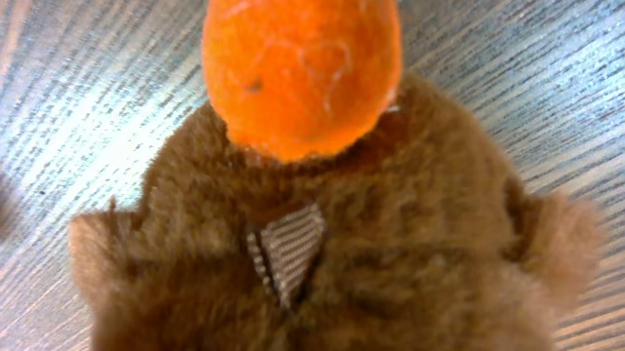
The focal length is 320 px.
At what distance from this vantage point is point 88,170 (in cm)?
9.7

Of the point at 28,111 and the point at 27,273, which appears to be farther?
the point at 27,273

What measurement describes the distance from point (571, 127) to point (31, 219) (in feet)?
0.548

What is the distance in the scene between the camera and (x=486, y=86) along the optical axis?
7.3 cm

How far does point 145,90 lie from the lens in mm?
82

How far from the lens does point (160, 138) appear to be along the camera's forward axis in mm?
89

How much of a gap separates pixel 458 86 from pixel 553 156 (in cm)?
3.3

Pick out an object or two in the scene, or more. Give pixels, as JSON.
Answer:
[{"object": "brown plush toy", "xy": [322, 243]}]

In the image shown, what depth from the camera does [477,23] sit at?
0.067 metres

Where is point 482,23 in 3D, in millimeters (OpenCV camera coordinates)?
(37, -32, 66)

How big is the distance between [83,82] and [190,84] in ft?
0.096

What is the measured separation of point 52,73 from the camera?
3.20 inches

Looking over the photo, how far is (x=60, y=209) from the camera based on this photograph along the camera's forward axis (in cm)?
10.6

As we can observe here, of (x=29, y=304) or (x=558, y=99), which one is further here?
(x=29, y=304)

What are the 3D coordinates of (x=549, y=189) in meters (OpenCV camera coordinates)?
(0.065, 0.004, 0.085)

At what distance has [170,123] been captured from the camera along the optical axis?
86 millimetres

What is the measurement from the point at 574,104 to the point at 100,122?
0.121m
